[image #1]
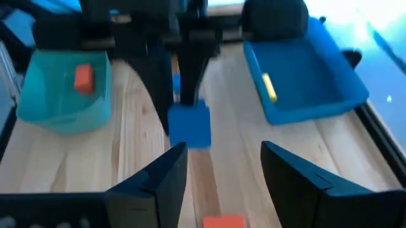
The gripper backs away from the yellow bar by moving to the left.
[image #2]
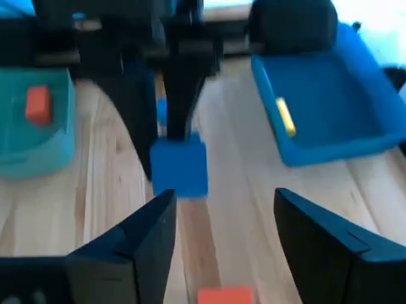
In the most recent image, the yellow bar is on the right.
